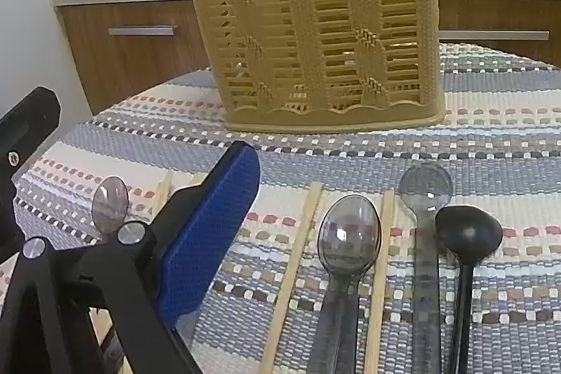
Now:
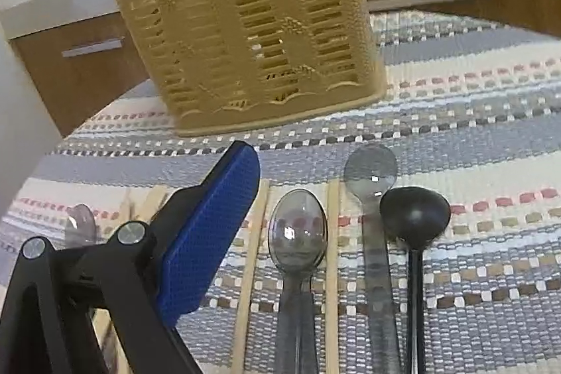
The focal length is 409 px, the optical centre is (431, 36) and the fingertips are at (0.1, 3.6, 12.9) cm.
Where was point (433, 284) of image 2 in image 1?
[480, 300]
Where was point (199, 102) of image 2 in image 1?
[256, 99]
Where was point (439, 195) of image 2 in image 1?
[493, 218]
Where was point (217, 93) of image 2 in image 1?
[277, 92]
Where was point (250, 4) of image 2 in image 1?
[328, 11]
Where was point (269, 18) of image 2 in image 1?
[345, 27]
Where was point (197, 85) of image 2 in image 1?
[258, 82]
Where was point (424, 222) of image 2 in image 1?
[476, 240]
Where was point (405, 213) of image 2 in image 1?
[459, 230]
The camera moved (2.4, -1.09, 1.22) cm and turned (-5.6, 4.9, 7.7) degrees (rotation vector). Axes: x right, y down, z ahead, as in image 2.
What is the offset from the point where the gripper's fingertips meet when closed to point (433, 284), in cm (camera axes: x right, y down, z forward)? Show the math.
In image 1: (480, 300)
Lens distortion: too large to triangulate
Estimated depth ≈ 17.2 cm
Right of the camera ≈ 0.1 cm
Down from the camera ≈ 12.1 cm
Offset = (right, down, depth) - fingertips = (0.1, 12.1, 17.2) - (0.1, 3.6, 12.9) = (0.0, 8.5, 4.3) cm
Between the fingers? no
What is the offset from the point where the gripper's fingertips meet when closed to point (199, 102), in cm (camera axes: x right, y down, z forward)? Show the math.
In image 1: (256, 99)
Lens distortion: too large to triangulate
Estimated depth ≈ 27.7 cm
Right of the camera ≈ -18.0 cm
Down from the camera ≈ 5.1 cm
Offset = (right, down, depth) - fingertips = (-18.0, 5.1, 27.7) - (0.1, 3.6, 12.9) = (-18.1, 1.5, 14.8) cm
Between the fingers? no
